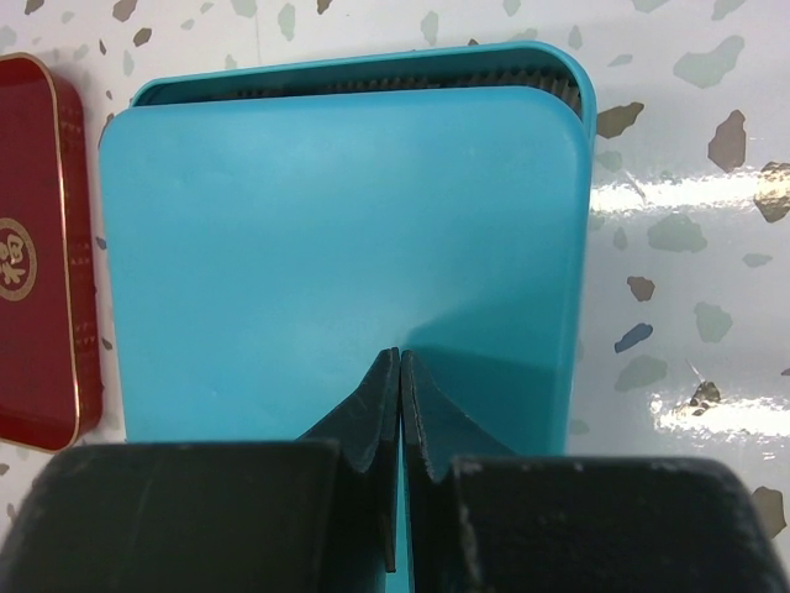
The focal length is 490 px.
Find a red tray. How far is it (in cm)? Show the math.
Location: (51, 377)
Edge pixels: (51, 73), (51, 450)
Size in pixels = 450 - 73 = 377 px
Physical size ~ 22.8 cm
Depth = focal length * physical size / size in pixels = 490 * 22.8 / 377 = 29.6 cm
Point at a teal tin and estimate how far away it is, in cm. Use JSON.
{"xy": [311, 216], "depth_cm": 16.0}
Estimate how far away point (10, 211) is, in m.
0.320
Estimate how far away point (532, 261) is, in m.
0.137
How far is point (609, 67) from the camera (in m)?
0.184
